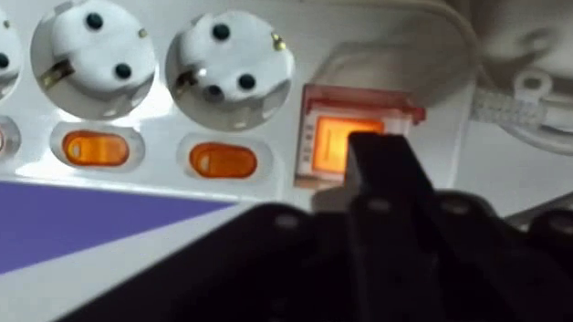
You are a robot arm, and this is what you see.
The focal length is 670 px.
Determine the distance from the spot at pixel (44, 157) to the spot at pixel (294, 15). (in cm)
9.7

depth of the spot at pixel (262, 213)
(in cm)
12.3

The spot at pixel (493, 248) — depth, in cm?
11.1

Farther one, the spot at pixel (44, 157) or the spot at pixel (516, 313)?
spot at pixel (44, 157)

Give me the direct distance from the spot at pixel (345, 216) to the spot at pixel (152, 316). (in cm)
4.9

the spot at pixel (345, 216) further than 20 cm from cam
Yes or no?
No

Between the spot at pixel (152, 316) and the spot at pixel (294, 15), which is at greater depth?
spot at pixel (294, 15)

